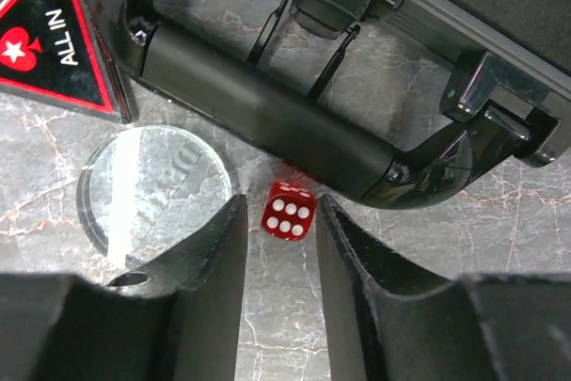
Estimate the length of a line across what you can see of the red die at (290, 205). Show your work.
True span ≈ 2.0 cm
Edges: (280, 237), (297, 186)
Span in the image = √((297 − 280)² + (237 − 186)²) = 54 px
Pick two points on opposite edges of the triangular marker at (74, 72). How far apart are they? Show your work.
True span ≈ 5.9 cm
Edges: (0, 2), (126, 121)
Span in the image = √((126 − 0)² + (121 − 2)²) = 173 px
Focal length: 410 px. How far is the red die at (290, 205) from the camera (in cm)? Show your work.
Depth = focal length × true span ÷ span in the image = 410 × 2.0 ÷ 54 = 15.2 cm
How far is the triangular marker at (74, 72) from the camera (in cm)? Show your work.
Depth = focal length × true span ÷ span in the image = 410 × 5.9 ÷ 173 = 14.0 cm
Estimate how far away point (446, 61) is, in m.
0.133
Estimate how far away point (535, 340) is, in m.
0.030
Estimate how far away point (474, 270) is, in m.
0.170
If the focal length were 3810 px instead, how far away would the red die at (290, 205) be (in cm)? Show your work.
Depth = focal length × true span ÷ span in the image = 3810 × 2.0 ÷ 54 = 141.1 cm
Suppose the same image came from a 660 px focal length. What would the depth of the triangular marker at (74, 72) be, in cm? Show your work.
Depth = focal length × true span ÷ span in the image = 660 × 5.9 ÷ 173 = 22.5 cm
